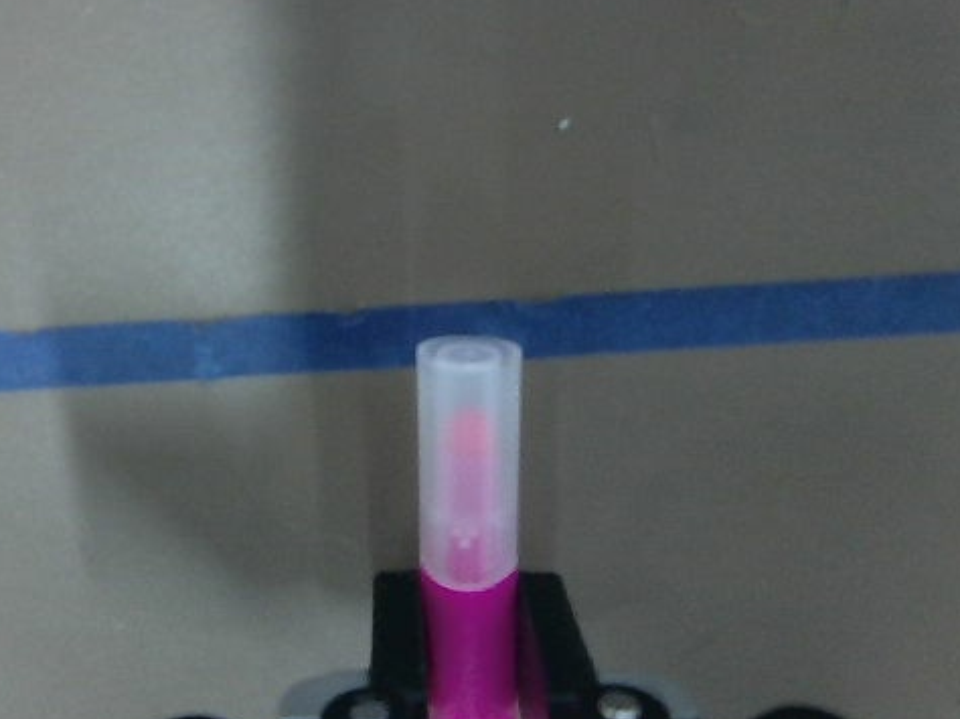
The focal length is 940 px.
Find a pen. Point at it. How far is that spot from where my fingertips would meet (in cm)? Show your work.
Where the fingertips would meet: pixel (466, 631), depth ≈ 16.0 cm
Pen: pixel (466, 373), depth ≈ 14.3 cm
Ahead = object depth − fingertip depth = 14.3 − 16.0 = -1.7 cm
Right of the fingertips ≈ -0.1 cm
Down from the fingertips ≈ -4.6 cm
Straight-line distance = √(ahead² + right² + down²) = √((-1.7)² + (-0.1)² + (-4.6)²) = 4.9 cm
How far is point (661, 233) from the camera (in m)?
0.147
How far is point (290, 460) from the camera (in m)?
0.155
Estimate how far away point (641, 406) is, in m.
0.154
